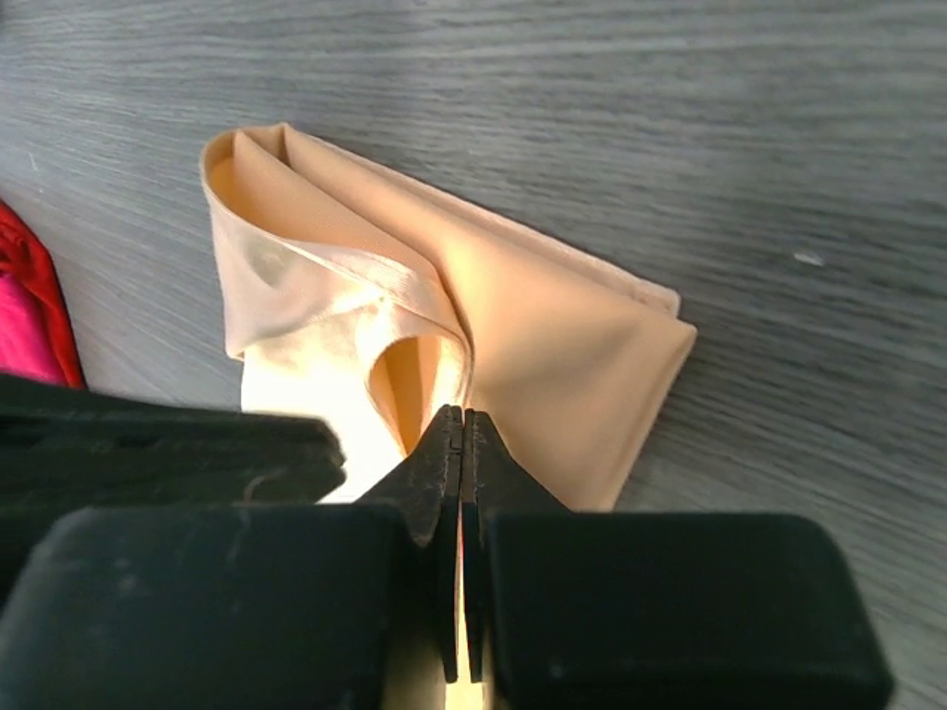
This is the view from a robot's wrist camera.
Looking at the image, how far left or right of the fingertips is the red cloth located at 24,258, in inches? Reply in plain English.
Measured left/right from the fingertips, the red cloth located at 24,258 sits 12.2 inches to the left.
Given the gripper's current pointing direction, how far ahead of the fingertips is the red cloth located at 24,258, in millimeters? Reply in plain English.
The fingertips would come level with the red cloth located at 24,258 after a forward move of 222 millimeters.
